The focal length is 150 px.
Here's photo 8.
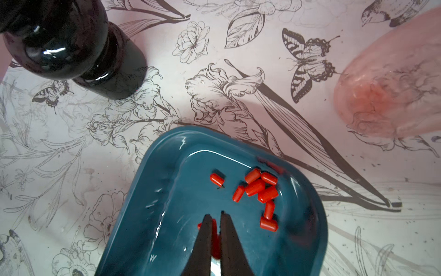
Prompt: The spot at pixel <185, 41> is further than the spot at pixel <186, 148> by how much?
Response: I'd say 0.044 m.

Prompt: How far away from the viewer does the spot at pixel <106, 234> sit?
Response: I'd say 0.217 m.

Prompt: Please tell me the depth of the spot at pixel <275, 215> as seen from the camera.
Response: Roughly 0.177 m from the viewpoint.

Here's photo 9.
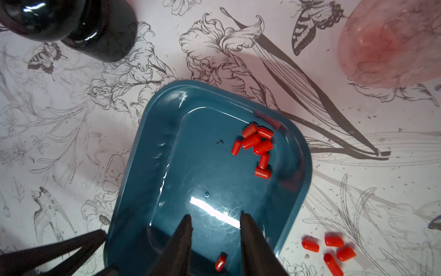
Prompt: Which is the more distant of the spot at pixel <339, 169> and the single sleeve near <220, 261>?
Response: That's the single sleeve near <220, 261>.

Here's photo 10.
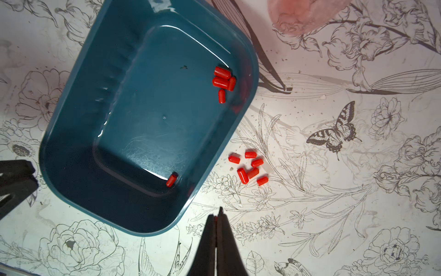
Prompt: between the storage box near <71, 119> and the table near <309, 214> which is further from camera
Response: I'd go with the table.

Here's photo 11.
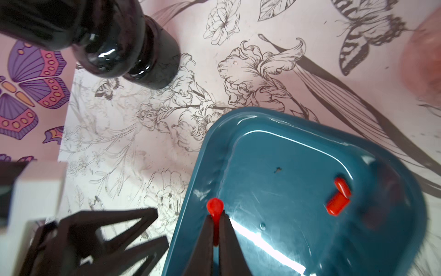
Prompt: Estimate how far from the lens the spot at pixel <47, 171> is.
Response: I'd say 0.095 m.

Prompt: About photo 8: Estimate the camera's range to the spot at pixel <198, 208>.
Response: 0.194 m, roughly.

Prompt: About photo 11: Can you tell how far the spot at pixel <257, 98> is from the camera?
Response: It's 0.203 m away.

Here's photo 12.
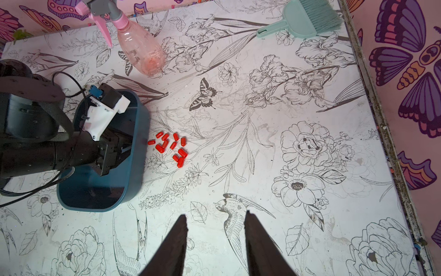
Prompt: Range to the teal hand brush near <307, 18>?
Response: It's roughly 0.392 m from the lens.

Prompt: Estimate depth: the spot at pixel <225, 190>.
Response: Approximately 0.334 m.

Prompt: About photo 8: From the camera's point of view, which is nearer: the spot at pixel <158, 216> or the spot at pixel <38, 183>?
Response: Looks like the spot at pixel <158, 216>.

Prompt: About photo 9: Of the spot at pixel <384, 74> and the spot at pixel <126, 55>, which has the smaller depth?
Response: I'd say the spot at pixel <384, 74>.

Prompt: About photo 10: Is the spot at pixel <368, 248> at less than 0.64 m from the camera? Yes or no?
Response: Yes.

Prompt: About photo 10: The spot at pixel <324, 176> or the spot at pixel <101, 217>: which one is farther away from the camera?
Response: The spot at pixel <324, 176> is farther.

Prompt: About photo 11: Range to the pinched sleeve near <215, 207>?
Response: The camera is 0.086 m from the pinched sleeve near <215, 207>.

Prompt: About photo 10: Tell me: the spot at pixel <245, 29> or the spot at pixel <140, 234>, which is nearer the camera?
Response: The spot at pixel <140, 234>, by the look of it.

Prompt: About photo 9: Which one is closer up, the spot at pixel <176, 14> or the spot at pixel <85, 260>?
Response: The spot at pixel <85, 260> is closer.

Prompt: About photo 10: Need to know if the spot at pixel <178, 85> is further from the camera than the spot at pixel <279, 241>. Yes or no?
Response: No.

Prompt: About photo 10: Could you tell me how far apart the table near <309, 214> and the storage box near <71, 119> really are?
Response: The distance is about 0.370 m.

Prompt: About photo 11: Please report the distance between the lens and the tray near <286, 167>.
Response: 0.186 m from the camera.

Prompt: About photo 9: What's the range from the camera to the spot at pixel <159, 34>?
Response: About 0.219 m from the camera.

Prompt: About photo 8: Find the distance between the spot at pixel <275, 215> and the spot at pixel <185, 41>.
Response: 0.255 m or so.

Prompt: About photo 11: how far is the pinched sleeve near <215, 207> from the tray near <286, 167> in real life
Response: The distance is about 0.130 m.

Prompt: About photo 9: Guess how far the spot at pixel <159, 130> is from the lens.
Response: I'd say 0.185 m.

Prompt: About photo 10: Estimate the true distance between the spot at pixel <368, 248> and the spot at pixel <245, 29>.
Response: Just about 0.418 m.

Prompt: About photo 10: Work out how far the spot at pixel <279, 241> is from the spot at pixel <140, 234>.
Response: That's roughly 0.231 m.

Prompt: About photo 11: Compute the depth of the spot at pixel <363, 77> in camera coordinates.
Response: Around 0.160 m.

